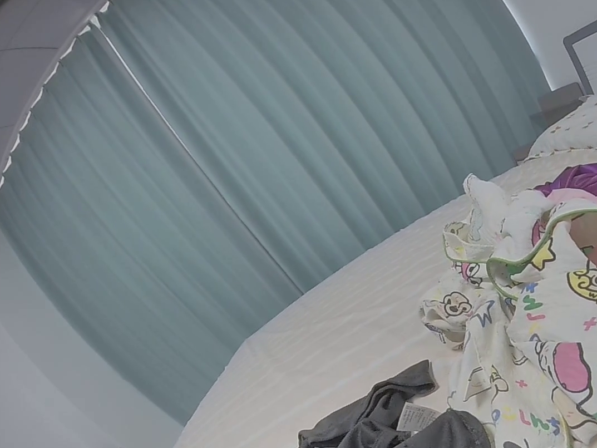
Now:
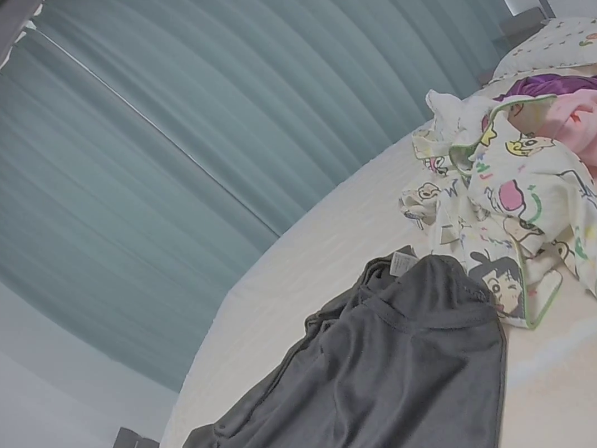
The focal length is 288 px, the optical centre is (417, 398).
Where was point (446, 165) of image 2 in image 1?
[481, 274]
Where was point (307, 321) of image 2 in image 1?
[301, 435]
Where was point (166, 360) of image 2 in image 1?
[173, 390]
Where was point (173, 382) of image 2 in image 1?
[177, 413]
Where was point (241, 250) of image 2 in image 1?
[265, 296]
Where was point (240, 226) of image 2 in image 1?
[266, 275]
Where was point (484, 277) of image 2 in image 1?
out of view
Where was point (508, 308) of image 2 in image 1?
out of view
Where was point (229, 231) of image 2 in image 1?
[255, 278]
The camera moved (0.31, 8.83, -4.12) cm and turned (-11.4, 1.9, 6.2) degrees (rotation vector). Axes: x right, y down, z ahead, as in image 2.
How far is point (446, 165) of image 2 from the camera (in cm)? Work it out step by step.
Same point in image 1: (481, 274)
Lens distortion: too large to triangulate
Depth ≈ 24.7 cm
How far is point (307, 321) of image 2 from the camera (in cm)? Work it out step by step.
Same point in image 1: (301, 435)
Lens distortion: too large to triangulate
Depth ≈ 33.5 cm
